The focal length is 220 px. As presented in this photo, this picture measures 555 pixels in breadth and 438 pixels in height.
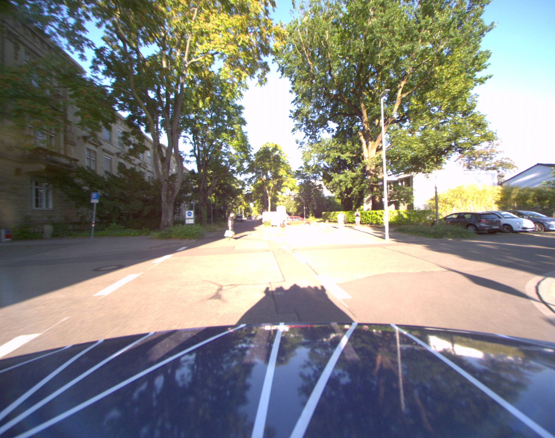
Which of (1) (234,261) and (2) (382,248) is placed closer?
(1) (234,261)

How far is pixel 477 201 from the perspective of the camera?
20222 mm

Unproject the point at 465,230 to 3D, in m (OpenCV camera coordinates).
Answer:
(11.56, 0.70, 13.04)

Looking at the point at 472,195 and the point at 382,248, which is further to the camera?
the point at 472,195

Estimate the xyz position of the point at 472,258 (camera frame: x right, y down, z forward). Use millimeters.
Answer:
(7033, 1413, 7656)

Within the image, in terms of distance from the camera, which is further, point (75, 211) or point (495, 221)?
point (75, 211)

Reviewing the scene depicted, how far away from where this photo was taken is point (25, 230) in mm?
16192

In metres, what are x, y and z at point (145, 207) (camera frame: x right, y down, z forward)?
(-12.54, -1.09, 20.76)

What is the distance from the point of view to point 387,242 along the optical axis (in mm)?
12499

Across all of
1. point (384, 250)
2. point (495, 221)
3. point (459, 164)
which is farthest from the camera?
point (459, 164)

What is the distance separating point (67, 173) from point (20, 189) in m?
2.90

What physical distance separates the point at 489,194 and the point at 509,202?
2810mm

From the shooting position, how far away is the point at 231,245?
12.6 meters

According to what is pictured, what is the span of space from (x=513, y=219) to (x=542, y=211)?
515 inches

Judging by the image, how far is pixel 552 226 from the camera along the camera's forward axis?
13.7m

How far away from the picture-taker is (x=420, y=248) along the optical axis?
991cm

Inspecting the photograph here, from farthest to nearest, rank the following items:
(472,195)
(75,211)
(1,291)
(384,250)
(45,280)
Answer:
(75,211) > (472,195) > (384,250) > (45,280) > (1,291)

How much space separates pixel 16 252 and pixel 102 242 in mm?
3760

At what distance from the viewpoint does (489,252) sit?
8.46 meters

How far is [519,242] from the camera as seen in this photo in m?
10.9

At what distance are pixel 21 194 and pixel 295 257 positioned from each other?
2189 cm

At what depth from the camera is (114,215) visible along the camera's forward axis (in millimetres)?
17887

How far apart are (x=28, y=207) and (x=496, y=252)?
29619mm
